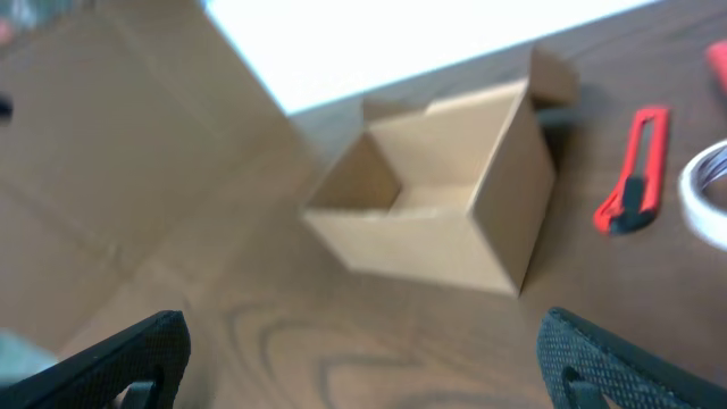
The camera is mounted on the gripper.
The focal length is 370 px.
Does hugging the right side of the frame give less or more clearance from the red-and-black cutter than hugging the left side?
Less

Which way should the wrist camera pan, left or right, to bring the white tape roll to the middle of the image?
Right

